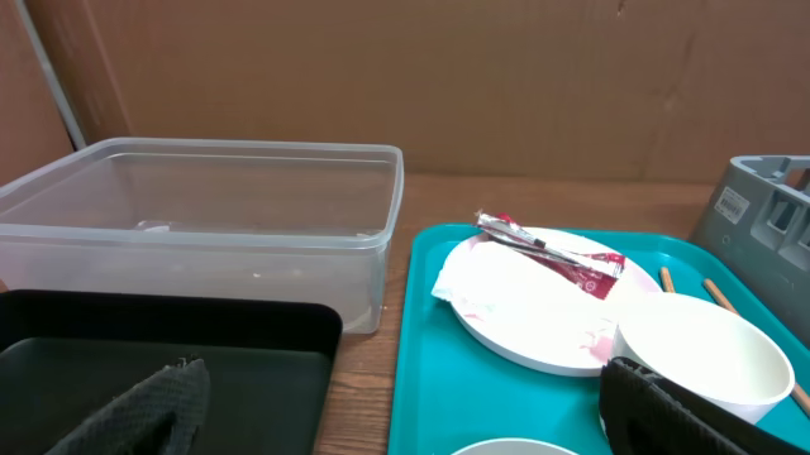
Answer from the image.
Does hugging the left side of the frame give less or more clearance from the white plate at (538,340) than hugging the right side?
more
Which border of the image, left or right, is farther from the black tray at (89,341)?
right
